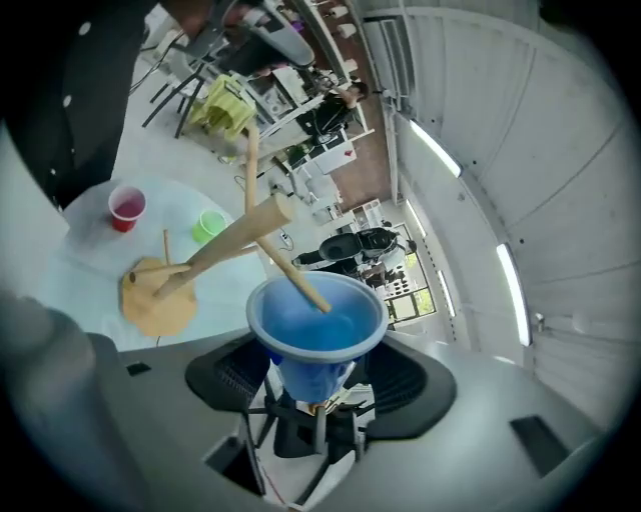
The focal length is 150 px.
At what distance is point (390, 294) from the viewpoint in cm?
519.6

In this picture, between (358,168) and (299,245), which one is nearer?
(299,245)

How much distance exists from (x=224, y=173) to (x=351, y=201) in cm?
468.4

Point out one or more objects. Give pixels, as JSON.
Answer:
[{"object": "blue cup", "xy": [315, 335]}]

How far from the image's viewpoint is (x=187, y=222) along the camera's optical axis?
32.5 centimetres

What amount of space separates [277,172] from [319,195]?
1.098 metres

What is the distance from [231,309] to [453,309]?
4.440 m

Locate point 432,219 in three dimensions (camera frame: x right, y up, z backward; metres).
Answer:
(2.843, 0.875, -3.255)

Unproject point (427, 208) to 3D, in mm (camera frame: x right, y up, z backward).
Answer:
(2798, 1186, -3360)

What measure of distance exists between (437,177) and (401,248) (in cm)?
227.3

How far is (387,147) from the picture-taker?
3417mm

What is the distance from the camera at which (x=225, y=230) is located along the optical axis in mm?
111

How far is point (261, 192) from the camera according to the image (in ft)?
6.652

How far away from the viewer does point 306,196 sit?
2258 mm

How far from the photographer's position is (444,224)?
9.566 ft

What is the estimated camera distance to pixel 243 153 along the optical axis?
185.9 cm

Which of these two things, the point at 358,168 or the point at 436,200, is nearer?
the point at 436,200

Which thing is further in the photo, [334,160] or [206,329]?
[334,160]
